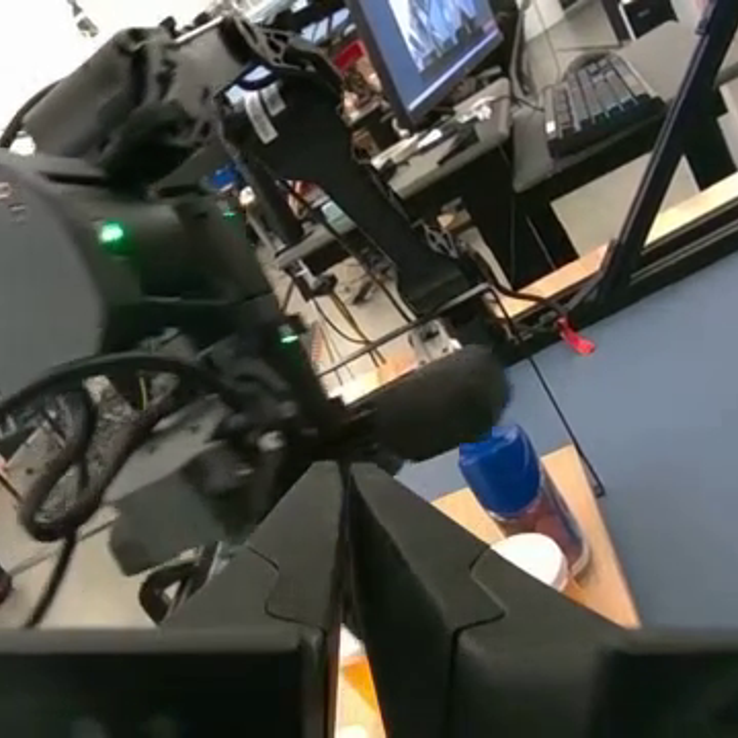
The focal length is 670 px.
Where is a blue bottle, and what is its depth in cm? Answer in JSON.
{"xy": [505, 472], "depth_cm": 36.2}
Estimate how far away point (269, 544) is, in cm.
7.4
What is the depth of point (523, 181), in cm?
103.5
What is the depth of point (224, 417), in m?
0.233
